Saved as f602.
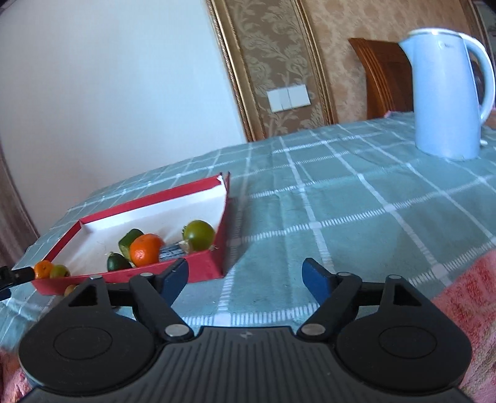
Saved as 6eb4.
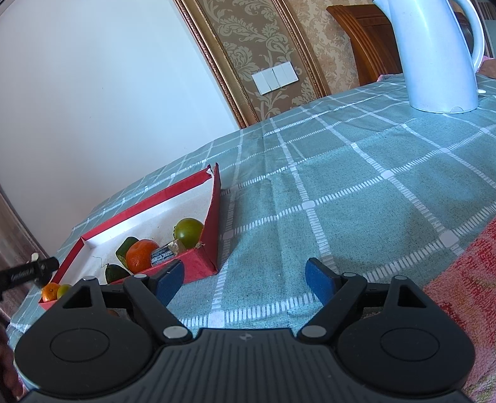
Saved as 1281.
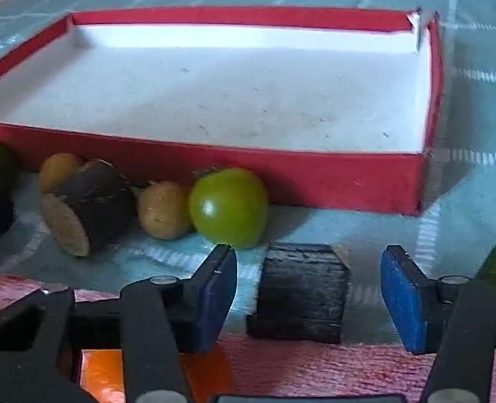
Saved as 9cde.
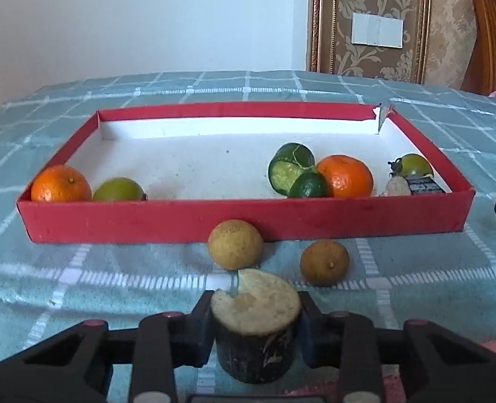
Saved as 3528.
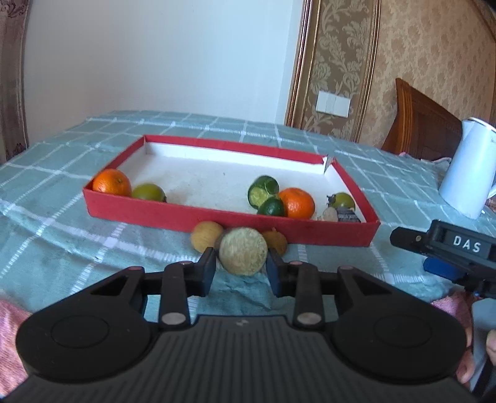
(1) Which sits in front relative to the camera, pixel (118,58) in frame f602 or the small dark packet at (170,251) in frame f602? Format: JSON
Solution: {"answer": "small dark packet at (170,251) in frame f602"}
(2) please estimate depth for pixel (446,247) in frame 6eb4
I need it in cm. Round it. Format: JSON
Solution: {"answer_cm": 11}
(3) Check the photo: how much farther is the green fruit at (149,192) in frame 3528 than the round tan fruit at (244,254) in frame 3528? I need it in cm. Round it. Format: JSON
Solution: {"answer_cm": 7}
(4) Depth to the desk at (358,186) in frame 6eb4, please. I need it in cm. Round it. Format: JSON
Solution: {"answer_cm": 22}
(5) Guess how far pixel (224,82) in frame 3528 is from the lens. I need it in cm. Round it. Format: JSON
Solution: {"answer_cm": 84}
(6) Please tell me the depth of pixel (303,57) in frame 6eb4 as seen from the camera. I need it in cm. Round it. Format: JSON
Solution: {"answer_cm": 81}
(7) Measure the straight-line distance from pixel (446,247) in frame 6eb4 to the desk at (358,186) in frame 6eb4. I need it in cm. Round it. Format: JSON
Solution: {"answer_cm": 11}
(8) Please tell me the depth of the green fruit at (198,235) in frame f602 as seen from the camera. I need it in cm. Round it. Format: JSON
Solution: {"answer_cm": 23}
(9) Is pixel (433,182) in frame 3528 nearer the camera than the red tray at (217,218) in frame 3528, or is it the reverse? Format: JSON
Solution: {"answer": "red tray at (217,218) in frame 3528"}
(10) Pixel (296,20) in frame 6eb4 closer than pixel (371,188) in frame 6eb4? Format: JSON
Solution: {"answer": false}
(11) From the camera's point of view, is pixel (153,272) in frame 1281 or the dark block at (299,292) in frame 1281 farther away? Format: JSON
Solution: {"answer": "pixel (153,272) in frame 1281"}
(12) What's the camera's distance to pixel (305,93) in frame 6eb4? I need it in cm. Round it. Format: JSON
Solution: {"answer_cm": 87}
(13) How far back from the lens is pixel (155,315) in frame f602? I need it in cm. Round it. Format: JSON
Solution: {"answer_cm": 6}
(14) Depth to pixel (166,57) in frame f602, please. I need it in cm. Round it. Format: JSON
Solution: {"answer_cm": 76}
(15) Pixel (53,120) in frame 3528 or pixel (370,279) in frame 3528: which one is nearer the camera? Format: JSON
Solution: {"answer": "pixel (370,279) in frame 3528"}
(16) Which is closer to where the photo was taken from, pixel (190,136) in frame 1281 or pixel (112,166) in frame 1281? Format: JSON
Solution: {"answer": "pixel (112,166) in frame 1281"}
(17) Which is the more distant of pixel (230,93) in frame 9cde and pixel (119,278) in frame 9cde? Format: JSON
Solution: {"answer": "pixel (230,93) in frame 9cde"}
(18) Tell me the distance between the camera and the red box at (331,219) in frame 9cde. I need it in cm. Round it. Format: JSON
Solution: {"answer_cm": 21}
